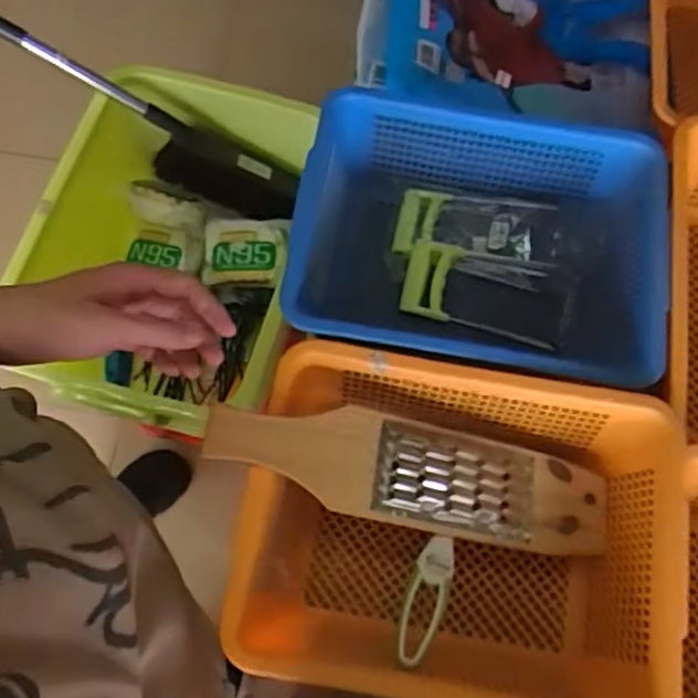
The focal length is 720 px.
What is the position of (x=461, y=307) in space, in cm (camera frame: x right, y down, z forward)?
(13.2, -4.9, 84.5)

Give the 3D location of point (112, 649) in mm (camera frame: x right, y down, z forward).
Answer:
(-133, 169, 402)

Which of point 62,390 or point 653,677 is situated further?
point 62,390

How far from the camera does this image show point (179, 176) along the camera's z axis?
1186 mm

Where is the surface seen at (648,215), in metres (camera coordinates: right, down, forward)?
(0.328, -0.145, 0.784)

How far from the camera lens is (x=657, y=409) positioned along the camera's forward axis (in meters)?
0.651

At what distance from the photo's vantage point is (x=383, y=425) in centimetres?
65.9

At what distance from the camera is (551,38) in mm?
931

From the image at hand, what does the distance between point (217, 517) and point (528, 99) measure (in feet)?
3.412

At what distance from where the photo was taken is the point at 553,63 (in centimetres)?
92.4

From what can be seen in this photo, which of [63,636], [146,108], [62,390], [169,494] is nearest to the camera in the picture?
[63,636]

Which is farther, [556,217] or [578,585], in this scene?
[556,217]

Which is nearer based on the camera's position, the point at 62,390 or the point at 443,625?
the point at 443,625

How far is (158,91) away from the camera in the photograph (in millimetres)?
1113

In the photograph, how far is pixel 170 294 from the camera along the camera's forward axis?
50.2 centimetres

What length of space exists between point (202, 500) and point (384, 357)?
97.3cm

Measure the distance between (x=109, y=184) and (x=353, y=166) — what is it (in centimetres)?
50.8

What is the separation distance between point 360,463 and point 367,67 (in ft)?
1.636

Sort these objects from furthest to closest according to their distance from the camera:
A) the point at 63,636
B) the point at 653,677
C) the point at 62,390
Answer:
the point at 62,390 → the point at 653,677 → the point at 63,636

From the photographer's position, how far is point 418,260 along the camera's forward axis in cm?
80.5

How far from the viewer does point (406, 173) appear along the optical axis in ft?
2.771

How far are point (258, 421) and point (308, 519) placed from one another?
18.6 centimetres

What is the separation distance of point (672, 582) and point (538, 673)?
14.2 centimetres
